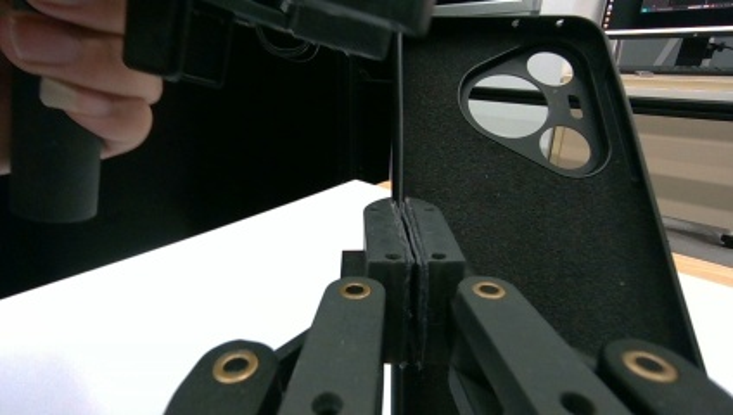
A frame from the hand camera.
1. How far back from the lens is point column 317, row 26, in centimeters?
approx. 16.2 centimeters
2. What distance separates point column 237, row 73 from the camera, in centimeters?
approx. 129.2 centimeters
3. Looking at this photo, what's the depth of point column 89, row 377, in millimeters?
approx. 243 millimeters
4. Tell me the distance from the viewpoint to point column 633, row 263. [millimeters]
approx. 97 millimeters
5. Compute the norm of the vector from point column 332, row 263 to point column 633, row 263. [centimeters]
approx. 30.4 centimeters
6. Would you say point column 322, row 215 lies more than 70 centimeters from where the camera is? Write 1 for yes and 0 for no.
0
